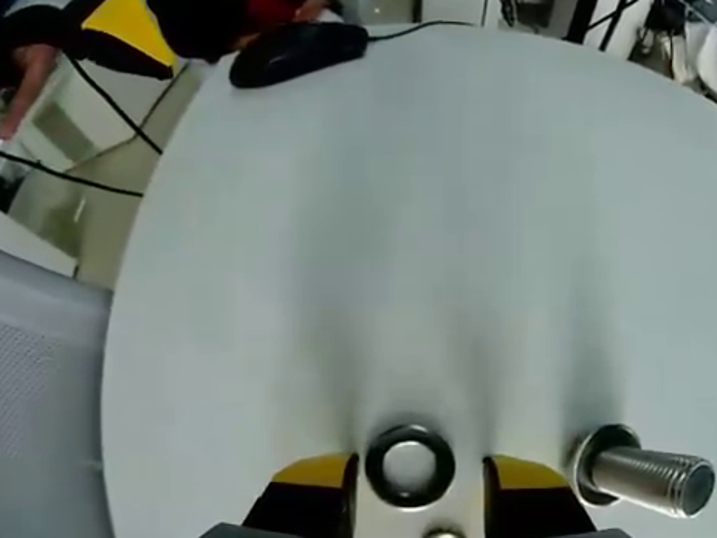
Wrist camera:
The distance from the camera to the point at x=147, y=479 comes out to 12 centimetres.
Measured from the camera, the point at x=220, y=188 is 18 centimetres away.
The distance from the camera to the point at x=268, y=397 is 13 centimetres.
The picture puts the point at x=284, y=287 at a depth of 15 centimetres.
